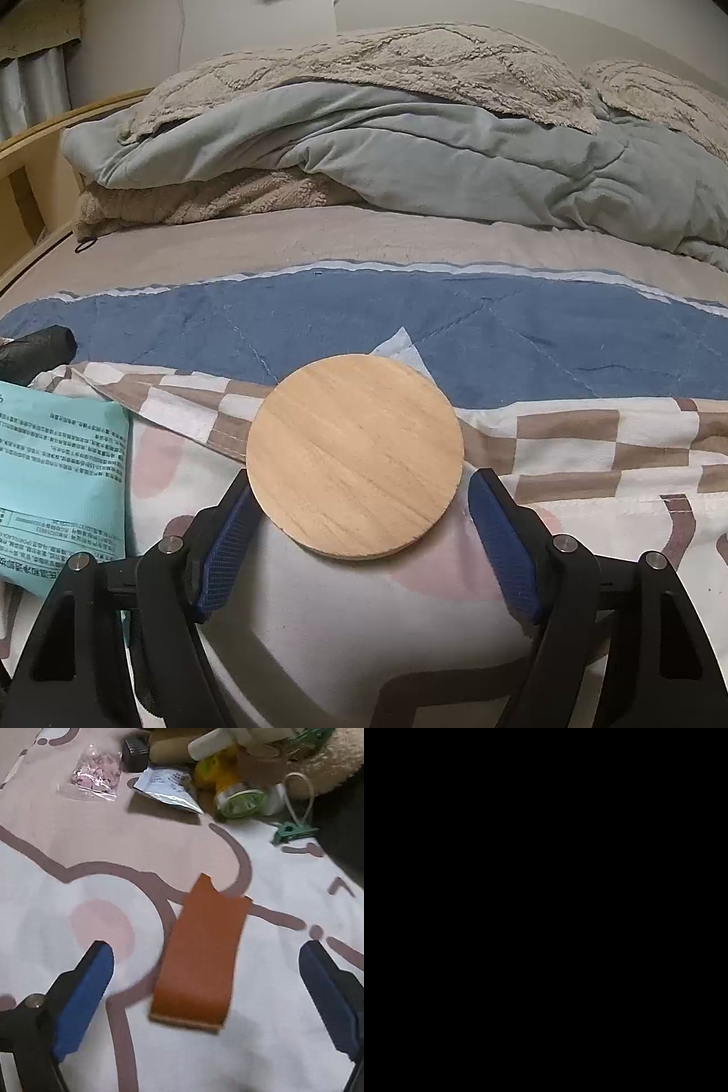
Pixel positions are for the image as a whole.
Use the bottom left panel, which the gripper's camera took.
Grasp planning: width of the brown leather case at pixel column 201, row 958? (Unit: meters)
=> ~0.045 meters
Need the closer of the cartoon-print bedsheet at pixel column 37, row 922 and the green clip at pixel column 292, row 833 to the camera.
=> the cartoon-print bedsheet
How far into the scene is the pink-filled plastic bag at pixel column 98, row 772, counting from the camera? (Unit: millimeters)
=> ~248 millimeters
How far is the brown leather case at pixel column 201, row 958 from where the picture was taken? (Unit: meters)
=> ~0.161 meters
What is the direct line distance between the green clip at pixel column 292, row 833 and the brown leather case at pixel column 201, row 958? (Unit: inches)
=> ~6.0 inches
